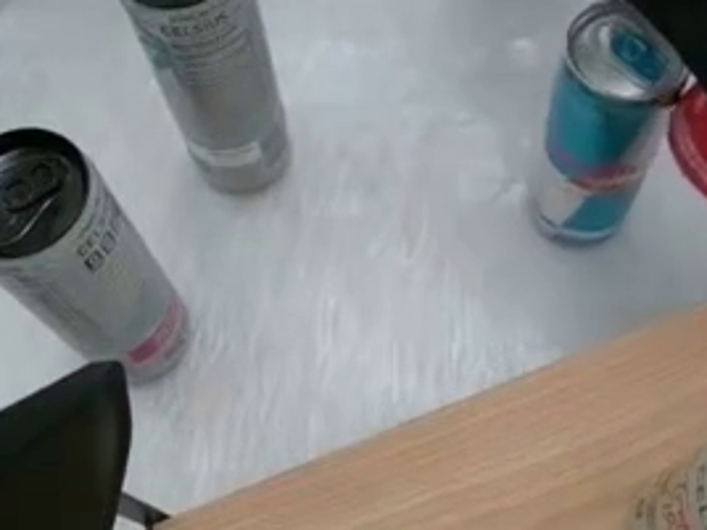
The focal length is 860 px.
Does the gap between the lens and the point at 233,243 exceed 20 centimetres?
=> yep
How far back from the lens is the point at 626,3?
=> ~34.6 centimetres
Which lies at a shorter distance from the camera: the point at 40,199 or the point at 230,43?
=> the point at 40,199
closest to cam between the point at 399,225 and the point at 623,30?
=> the point at 623,30
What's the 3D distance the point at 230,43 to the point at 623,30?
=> ~16.3 centimetres
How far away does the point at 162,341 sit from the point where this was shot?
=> ~40.5 centimetres
